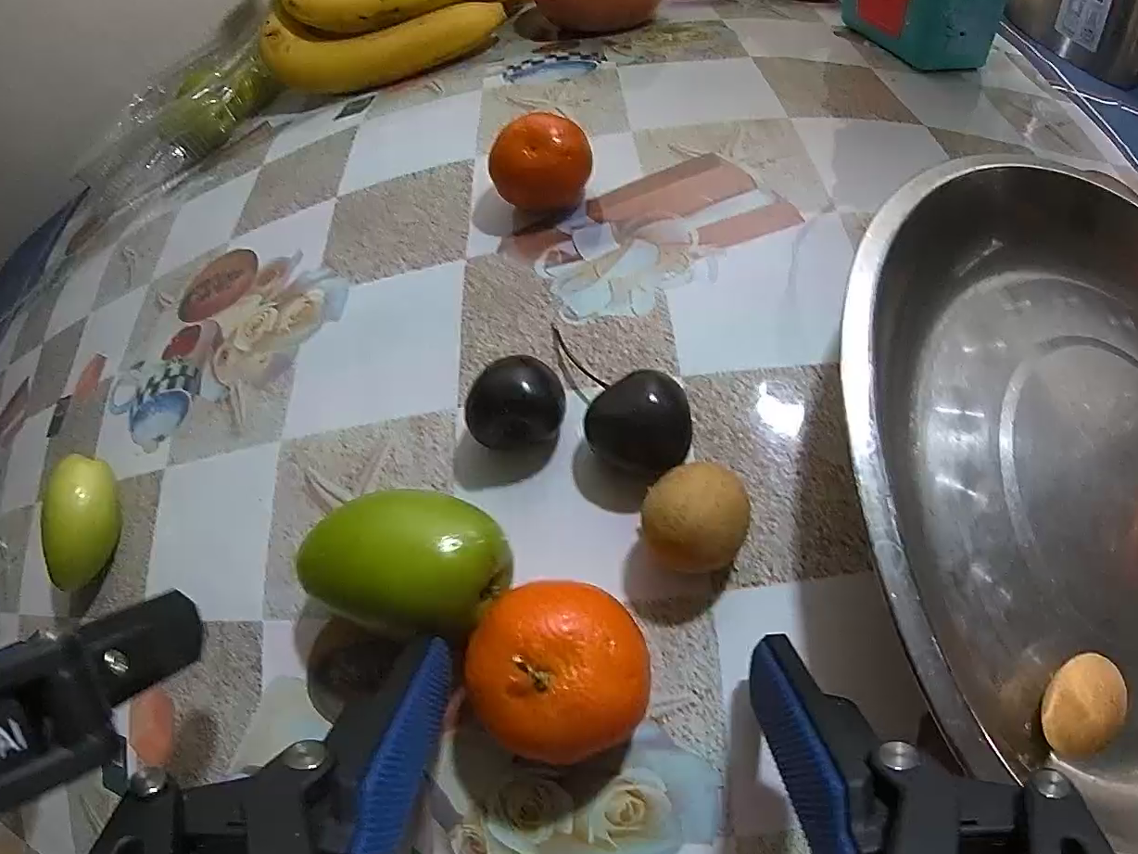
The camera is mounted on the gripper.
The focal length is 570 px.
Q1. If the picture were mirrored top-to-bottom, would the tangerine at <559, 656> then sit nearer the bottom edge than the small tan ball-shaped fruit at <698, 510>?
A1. no

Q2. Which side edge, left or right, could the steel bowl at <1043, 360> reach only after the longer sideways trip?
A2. left

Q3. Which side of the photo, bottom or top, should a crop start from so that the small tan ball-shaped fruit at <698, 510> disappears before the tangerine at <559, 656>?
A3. top

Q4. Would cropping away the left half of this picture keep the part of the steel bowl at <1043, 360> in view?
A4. yes

